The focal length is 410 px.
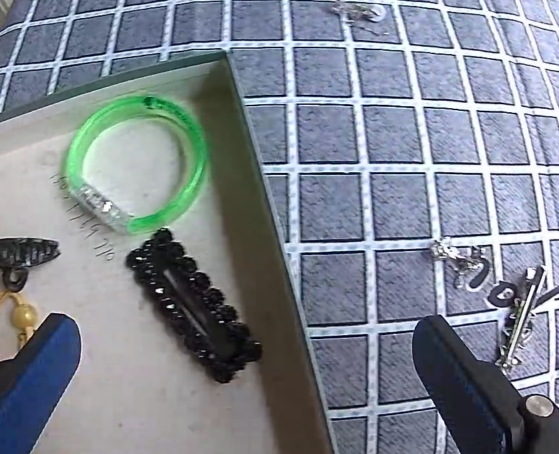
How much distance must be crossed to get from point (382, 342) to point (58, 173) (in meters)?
0.21

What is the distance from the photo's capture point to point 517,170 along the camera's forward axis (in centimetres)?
23.5

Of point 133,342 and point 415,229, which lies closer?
point 133,342

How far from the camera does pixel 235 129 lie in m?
0.23

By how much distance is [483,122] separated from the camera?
242 millimetres

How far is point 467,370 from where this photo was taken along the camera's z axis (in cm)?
8.5

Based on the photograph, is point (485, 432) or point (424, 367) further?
point (424, 367)

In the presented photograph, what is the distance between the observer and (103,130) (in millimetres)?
223

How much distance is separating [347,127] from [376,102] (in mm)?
27

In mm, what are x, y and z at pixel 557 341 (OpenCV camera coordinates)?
(176, 74, 210)

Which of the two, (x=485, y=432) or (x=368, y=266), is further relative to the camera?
(x=368, y=266)

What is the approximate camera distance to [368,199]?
0.740 feet

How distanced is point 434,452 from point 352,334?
3.39 inches

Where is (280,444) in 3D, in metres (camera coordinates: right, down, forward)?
(0.002, 0.110, 0.189)

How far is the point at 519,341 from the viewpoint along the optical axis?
0.21 meters

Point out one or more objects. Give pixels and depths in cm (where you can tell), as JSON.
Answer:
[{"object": "yellow cord bracelet", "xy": [3, 327]}, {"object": "green bangle", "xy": [135, 161]}, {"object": "black beaded hair clip", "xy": [195, 305], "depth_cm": 19.8}]

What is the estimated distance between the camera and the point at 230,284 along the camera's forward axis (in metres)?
0.21

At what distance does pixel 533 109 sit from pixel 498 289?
134 mm
